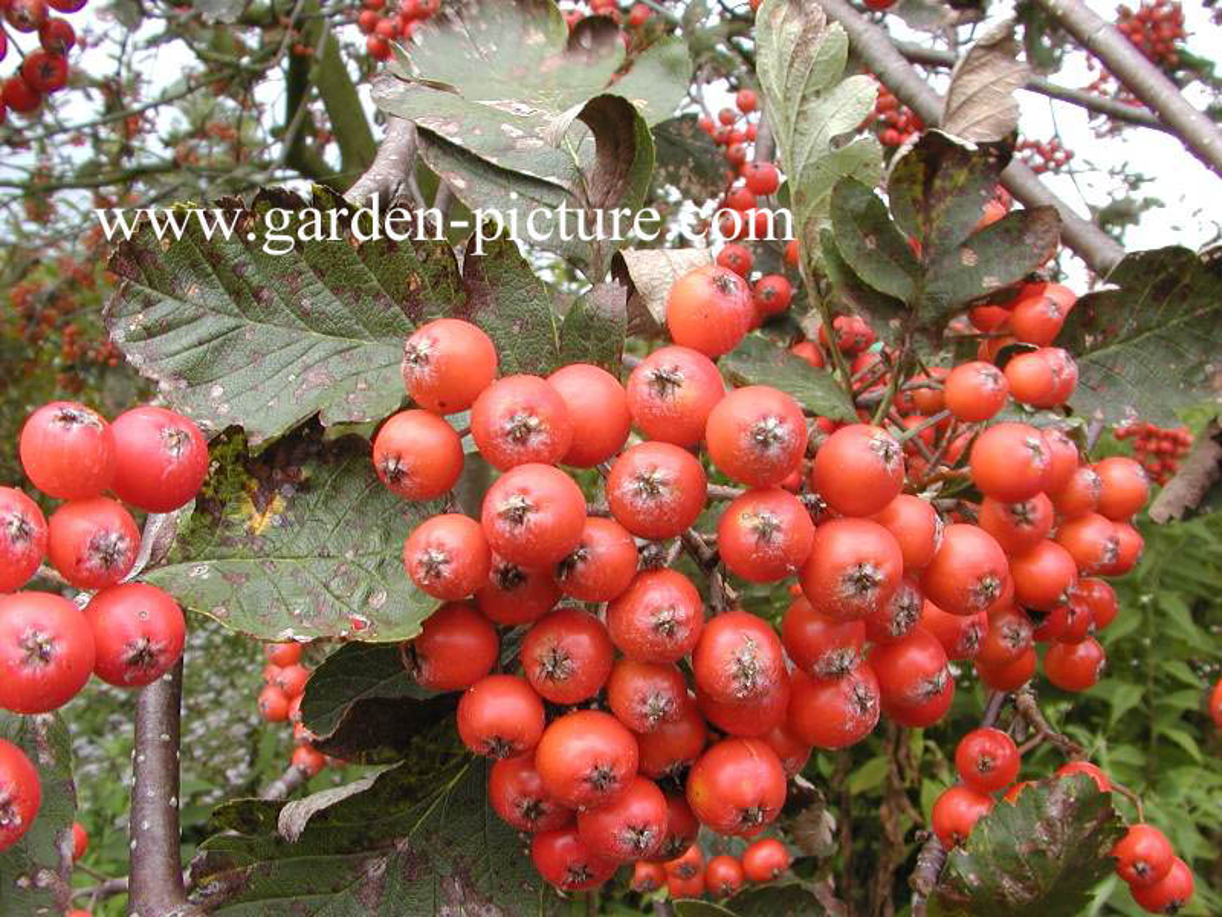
**What's the depth to the serrated leaf seen at (275, 320)?**
Estimated at 19.4cm.

**Work out which of the surface at (510, 440) and the surface at (990, 150) is closer to the camera.**
That would be the surface at (510, 440).

**Checking: how far is the serrated leaf seen at (275, 320) from the bunch of fruit seen at (776, 521)?**
I'd say 7.5cm.

**what is distance between the surface at (529, 413) and the surface at (141, 306)**
Just about 6.1cm.

